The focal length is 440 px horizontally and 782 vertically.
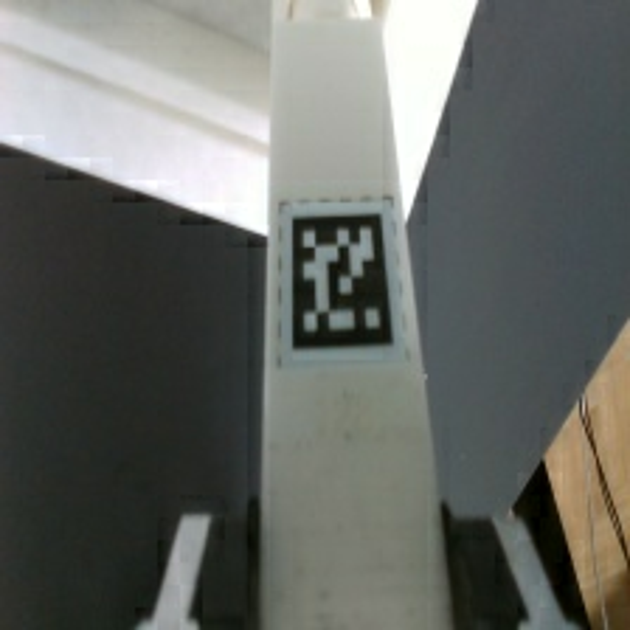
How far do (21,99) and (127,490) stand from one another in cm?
17.6

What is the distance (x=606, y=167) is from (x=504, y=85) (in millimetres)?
62

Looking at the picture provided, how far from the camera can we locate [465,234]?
0.728 feet

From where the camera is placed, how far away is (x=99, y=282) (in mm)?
219

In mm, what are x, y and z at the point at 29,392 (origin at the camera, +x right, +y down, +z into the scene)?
(-160, 26, 246)

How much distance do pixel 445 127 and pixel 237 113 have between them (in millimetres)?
93

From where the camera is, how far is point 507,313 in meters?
0.246

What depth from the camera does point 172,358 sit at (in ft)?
0.799

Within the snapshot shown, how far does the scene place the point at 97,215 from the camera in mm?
203

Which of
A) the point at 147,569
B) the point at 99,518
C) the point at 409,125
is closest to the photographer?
the point at 409,125

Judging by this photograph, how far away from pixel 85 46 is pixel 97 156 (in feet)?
0.073

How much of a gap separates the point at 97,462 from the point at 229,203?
0.540 feet

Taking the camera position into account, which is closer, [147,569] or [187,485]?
[187,485]

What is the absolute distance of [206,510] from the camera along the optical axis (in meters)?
0.304

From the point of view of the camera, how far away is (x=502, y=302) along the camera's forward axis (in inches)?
9.56

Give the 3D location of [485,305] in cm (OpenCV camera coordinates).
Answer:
(9.0, -0.1, 24.2)

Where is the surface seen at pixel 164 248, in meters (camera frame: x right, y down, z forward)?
(-0.074, -0.016, 0.213)

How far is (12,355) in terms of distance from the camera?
0.769 feet

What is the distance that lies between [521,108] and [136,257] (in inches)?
7.13

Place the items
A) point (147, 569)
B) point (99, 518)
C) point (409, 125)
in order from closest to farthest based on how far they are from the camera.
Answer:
point (409, 125) → point (99, 518) → point (147, 569)

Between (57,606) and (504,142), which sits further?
(57,606)

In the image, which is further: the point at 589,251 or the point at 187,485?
the point at 187,485

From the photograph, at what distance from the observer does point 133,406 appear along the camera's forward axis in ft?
0.842
